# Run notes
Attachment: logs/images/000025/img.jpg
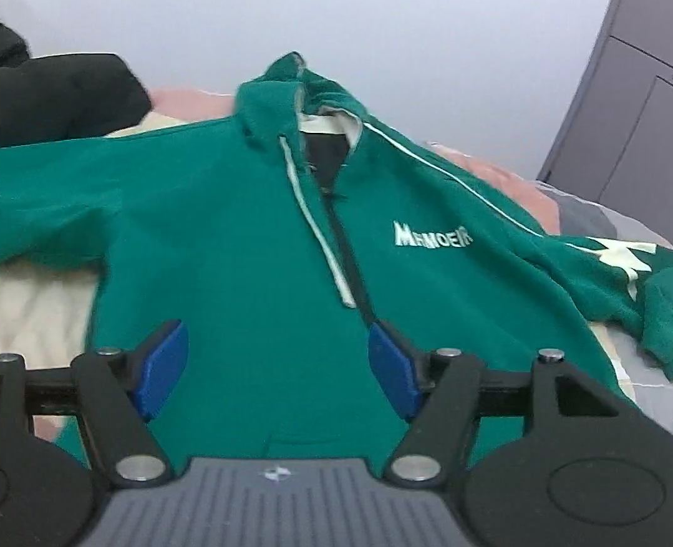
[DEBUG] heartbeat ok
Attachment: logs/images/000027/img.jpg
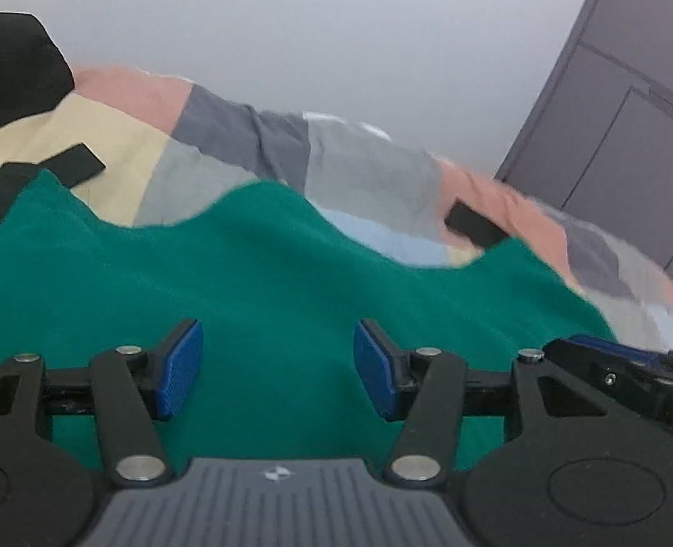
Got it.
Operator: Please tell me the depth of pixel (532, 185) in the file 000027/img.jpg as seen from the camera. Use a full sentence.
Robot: The camera is separated from pixel (532, 185) in the file 000027/img.jpg by 170.5 cm.
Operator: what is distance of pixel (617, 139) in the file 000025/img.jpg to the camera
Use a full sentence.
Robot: The camera sees pixel (617, 139) in the file 000025/img.jpg at a depth of 151.6 cm.
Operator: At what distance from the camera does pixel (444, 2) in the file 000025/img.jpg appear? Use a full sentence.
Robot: The camera sees pixel (444, 2) in the file 000025/img.jpg at a depth of 145.4 cm.
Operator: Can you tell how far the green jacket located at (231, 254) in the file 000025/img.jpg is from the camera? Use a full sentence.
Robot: The green jacket located at (231, 254) in the file 000025/img.jpg is at a depth of 46.4 cm.
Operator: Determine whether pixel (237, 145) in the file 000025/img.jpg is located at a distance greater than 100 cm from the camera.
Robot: no
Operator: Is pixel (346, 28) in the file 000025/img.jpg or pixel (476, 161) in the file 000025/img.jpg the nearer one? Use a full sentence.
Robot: Of pixel (476, 161) in the file 000025/img.jpg and pixel (346, 28) in the file 000025/img.jpg, the one nearer the lens is pixel (476, 161) in the file 000025/img.jpg.
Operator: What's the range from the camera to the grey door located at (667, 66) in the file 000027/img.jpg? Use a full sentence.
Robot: The range from the camera to the grey door located at (667, 66) in the file 000027/img.jpg is 114.4 cm.
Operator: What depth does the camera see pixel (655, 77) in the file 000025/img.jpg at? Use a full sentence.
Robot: Pixel (655, 77) in the file 000025/img.jpg is at a depth of 130.0 cm.
